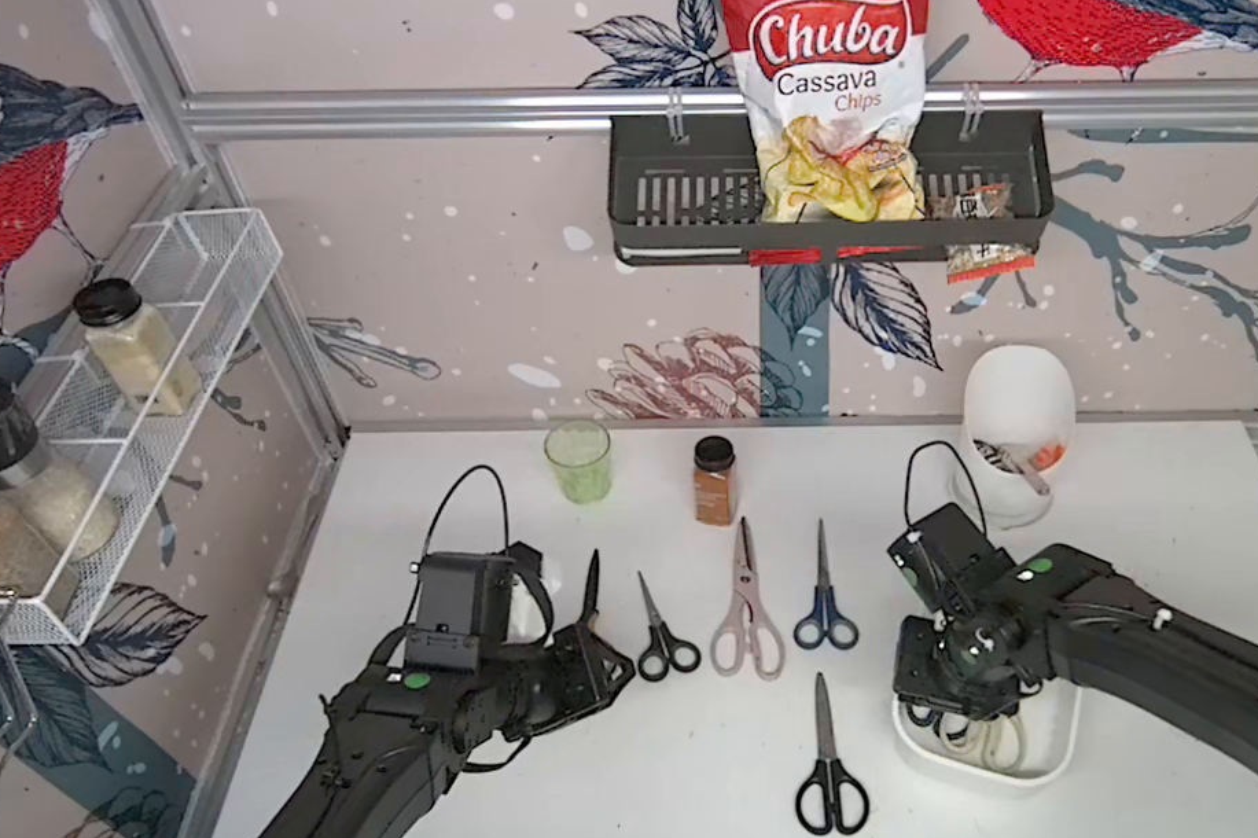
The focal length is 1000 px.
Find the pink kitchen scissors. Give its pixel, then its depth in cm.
(750, 633), 103.8 cm
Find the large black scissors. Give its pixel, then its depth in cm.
(831, 800), 91.5 cm
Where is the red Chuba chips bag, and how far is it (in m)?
(831, 39), 0.821 m
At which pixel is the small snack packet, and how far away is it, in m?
(966, 260), 0.914 m
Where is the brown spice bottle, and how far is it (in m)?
(714, 500), 1.100 m
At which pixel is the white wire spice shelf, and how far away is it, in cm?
(35, 557), 64.8 cm
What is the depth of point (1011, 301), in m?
1.18
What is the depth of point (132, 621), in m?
0.91
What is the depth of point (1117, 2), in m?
0.92
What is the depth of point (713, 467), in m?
1.07
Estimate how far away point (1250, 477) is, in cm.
119.4
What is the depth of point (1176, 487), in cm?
118.1
